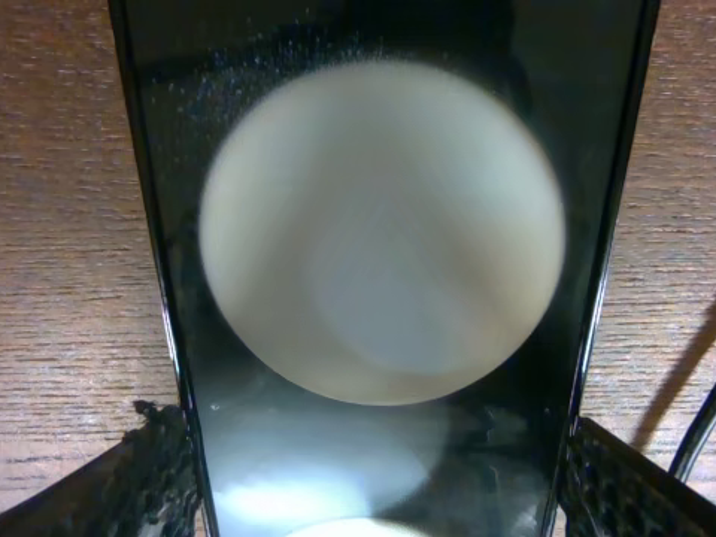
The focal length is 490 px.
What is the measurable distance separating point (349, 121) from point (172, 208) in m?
0.030

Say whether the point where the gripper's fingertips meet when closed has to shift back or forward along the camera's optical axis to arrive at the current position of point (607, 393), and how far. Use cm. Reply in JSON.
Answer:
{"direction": "forward", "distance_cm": 3.4}

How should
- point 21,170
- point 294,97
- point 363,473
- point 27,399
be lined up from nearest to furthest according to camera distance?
point 294,97, point 363,473, point 21,170, point 27,399

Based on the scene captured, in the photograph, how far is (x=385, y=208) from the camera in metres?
0.072

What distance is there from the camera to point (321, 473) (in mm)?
89

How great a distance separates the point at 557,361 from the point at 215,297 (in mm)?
58

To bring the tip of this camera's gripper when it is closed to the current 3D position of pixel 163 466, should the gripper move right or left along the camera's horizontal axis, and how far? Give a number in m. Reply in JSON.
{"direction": "left", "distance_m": 0.038}

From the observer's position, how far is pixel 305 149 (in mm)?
70

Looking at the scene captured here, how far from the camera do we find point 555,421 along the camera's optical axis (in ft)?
0.282

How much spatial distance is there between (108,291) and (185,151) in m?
0.071

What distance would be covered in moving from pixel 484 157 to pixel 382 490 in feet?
0.206

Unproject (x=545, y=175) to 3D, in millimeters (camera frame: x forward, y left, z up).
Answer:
(71, -28, 14)

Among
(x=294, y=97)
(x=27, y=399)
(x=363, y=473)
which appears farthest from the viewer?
(x=27, y=399)

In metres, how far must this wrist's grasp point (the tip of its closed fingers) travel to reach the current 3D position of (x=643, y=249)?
0.078

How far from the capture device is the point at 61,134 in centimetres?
11.4

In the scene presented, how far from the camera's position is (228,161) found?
0.072 m

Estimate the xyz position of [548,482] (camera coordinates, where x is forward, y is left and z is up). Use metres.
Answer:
(0.090, -0.037, -0.041)

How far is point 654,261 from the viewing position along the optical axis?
115 mm

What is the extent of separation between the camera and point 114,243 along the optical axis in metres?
0.123

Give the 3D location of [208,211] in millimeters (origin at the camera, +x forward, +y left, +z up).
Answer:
(75, 23, 9)

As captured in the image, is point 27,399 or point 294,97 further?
point 27,399

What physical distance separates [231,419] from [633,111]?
103mm

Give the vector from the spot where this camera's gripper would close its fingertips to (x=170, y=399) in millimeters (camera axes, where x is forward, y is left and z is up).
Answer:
(44, 57, -3)

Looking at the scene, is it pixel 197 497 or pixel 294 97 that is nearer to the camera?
pixel 294 97

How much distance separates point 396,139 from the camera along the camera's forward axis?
2.73 inches

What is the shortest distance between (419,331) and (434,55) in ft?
0.137

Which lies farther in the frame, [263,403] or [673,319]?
[673,319]
